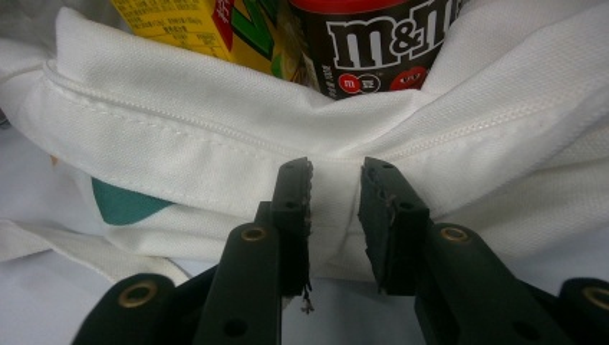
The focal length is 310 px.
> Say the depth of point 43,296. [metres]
0.136 metres
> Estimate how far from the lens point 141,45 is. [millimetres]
101 millimetres
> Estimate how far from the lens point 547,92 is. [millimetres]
74 millimetres
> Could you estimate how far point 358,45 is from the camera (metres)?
0.106 metres
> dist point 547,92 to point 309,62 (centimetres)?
8.2 centimetres
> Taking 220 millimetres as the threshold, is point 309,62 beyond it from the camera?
No
